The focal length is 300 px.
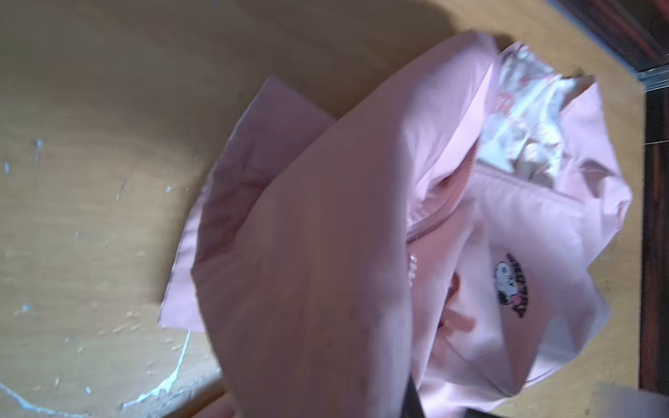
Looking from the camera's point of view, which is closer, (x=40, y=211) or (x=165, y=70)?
(x=40, y=211)

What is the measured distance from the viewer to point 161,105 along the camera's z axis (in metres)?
0.216

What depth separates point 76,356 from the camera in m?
0.205

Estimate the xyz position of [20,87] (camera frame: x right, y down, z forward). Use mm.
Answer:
(-170, -63, 191)

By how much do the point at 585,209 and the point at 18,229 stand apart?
51.3 cm

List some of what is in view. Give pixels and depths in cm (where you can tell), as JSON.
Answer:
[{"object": "zipper", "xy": [429, 222], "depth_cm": 24.9}, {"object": "small dark logo", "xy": [512, 285]}]

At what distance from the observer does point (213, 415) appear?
22.5 cm

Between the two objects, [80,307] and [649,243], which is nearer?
[80,307]

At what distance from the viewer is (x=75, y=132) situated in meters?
0.201

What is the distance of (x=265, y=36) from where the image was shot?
24.1 centimetres

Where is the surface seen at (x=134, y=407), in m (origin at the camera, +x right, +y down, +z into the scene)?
(-0.121, 0.115, 0.216)

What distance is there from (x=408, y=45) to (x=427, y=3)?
0.182 ft

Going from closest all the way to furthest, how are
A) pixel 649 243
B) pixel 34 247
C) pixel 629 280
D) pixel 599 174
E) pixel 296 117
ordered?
1. pixel 34 247
2. pixel 296 117
3. pixel 599 174
4. pixel 629 280
5. pixel 649 243

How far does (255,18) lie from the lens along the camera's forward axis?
0.238 m

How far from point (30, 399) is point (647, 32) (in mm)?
860

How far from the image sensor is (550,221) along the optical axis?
31.8 cm

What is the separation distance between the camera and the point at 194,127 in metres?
0.224

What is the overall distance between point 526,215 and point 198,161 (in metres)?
0.319
